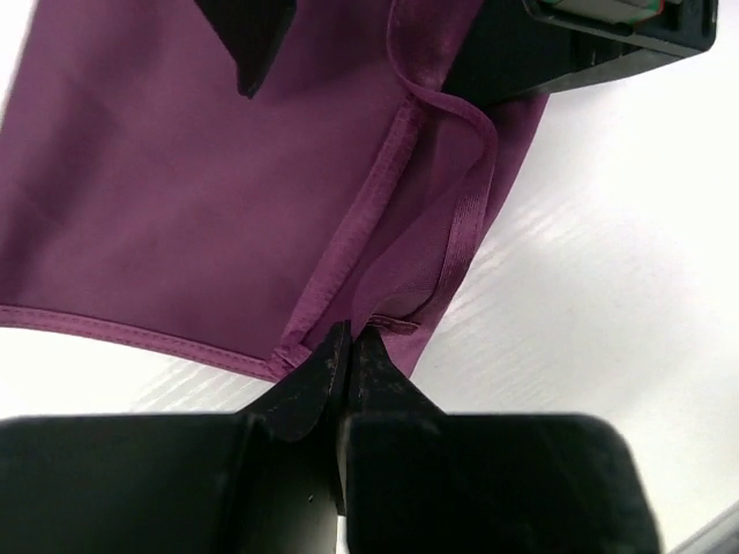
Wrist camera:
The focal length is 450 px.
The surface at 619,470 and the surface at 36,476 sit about 4.1 cm from each other.
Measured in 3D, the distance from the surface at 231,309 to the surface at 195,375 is 3.1 cm.
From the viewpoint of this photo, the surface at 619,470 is 3.2 cm away.
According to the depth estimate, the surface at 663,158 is 19.6 cm from the camera.
